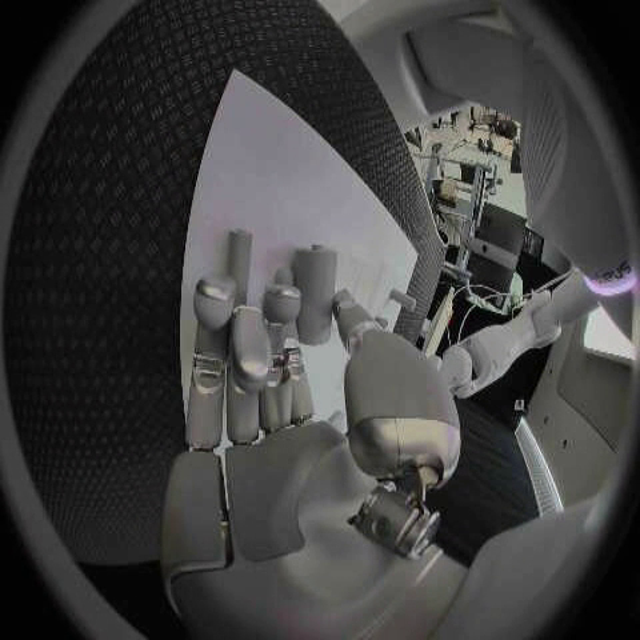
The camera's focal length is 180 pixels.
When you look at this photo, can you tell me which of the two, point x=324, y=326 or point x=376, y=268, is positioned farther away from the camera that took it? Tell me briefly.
Point x=376, y=268 is further away.
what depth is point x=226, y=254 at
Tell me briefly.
The depth is 104 millimetres.
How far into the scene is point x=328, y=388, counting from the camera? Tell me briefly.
Estimated at 256 millimetres.
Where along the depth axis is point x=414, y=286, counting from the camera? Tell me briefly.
Approximately 383 millimetres.
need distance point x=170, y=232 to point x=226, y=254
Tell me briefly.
Roughly 37 millimetres.
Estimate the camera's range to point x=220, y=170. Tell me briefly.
It's 82 millimetres away.
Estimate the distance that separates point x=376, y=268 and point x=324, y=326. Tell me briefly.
Roughly 132 millimetres in a straight line.
